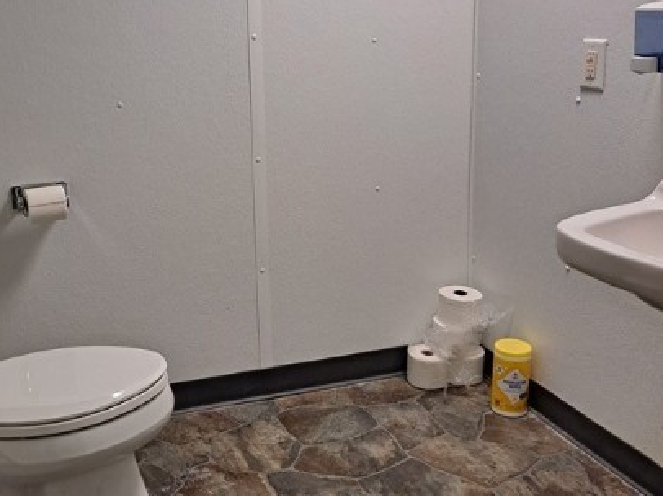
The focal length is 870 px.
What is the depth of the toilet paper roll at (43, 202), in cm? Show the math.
Edge pixels: (25, 202), (68, 202)
True size ≈ 11.5 cm
Apparent size = 68 - 25 = 43 px
Depth = focal length · true size / apparent size = 870 · 11.5 / 43 = 232.7 cm
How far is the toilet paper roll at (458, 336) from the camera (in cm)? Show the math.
Edge pixels: (428, 335), (482, 335)
True size ≈ 17.3 cm
Apparent size = 482 - 428 = 54 px
Depth = focal length · true size / apparent size = 870 · 17.3 / 54 = 278.7 cm
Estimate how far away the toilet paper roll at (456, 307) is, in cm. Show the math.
Edge pixels: (436, 305), (483, 305)
True size ≈ 15.2 cm
Apparent size = 483 - 436 = 47 px
Depth = focal length · true size / apparent size = 870 · 15.2 / 47 = 281.4 cm
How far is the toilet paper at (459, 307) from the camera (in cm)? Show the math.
Edge pixels: (436, 305), (483, 305)
True size ≈ 15.2 cm
Apparent size = 483 - 436 = 47 px
Depth = focal length · true size / apparent size = 870 · 15.2 / 47 = 281.4 cm
